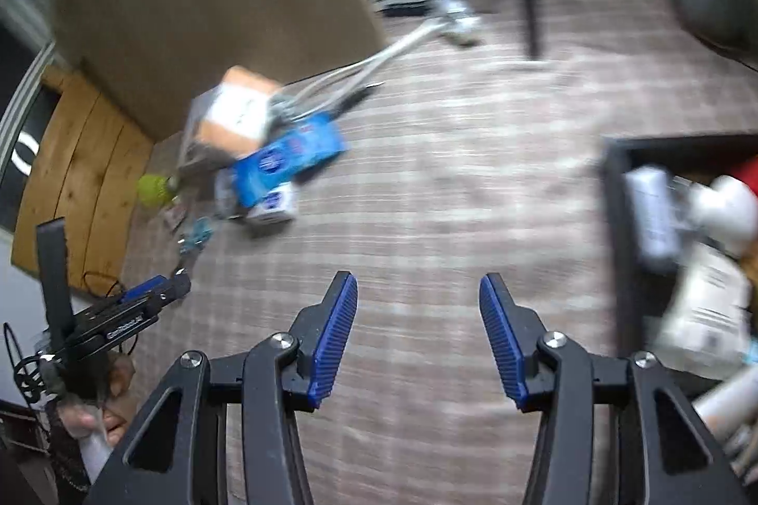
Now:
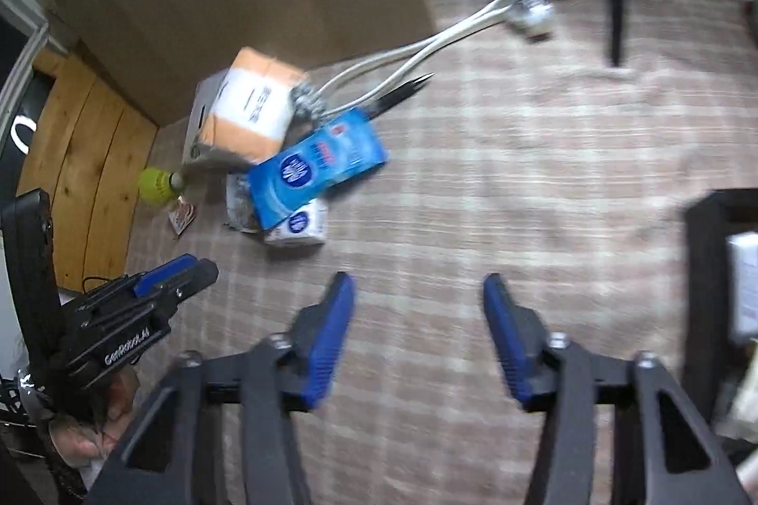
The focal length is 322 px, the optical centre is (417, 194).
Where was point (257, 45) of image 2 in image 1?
[243, 63]
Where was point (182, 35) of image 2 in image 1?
[180, 56]
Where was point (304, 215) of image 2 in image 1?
[277, 194]
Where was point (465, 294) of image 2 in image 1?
[403, 248]
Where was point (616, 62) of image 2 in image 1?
[534, 56]
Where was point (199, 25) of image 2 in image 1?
[195, 47]
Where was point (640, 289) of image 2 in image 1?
[555, 233]
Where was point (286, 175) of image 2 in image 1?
[264, 164]
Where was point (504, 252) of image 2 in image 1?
[435, 211]
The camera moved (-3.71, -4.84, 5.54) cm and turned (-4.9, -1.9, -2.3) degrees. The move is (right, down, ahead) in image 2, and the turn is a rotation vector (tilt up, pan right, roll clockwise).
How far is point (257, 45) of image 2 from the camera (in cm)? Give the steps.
Same point in image 1: (243, 63)
Lens distortion: too large to triangulate
Estimated depth ≈ 29.8 cm
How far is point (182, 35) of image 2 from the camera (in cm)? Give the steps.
Same point in image 1: (180, 56)
Lens distortion: too large to triangulate
Estimated depth ≈ 26.9 cm
